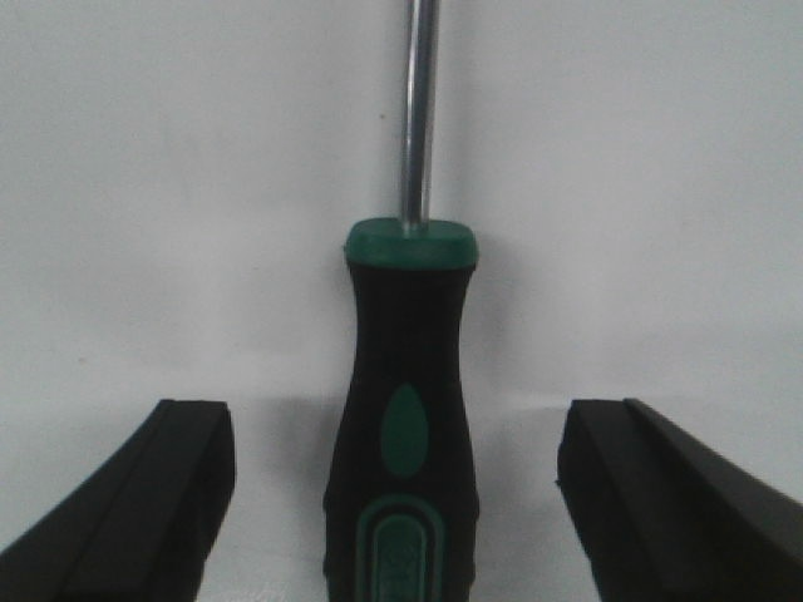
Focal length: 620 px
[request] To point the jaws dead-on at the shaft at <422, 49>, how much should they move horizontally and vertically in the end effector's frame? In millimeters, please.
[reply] Shift 5 mm right and 70 mm up.
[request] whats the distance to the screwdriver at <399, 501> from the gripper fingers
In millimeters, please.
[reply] 12 mm, roughly.
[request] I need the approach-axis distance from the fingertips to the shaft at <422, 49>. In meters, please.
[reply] Around 0.033 m to go.
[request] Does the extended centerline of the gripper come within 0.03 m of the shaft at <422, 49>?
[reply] no
